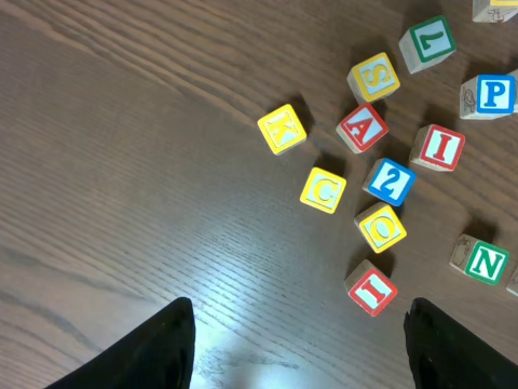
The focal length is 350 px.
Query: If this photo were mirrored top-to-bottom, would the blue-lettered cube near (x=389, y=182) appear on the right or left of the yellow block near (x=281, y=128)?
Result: right
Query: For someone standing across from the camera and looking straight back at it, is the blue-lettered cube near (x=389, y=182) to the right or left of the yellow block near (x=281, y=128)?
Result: left
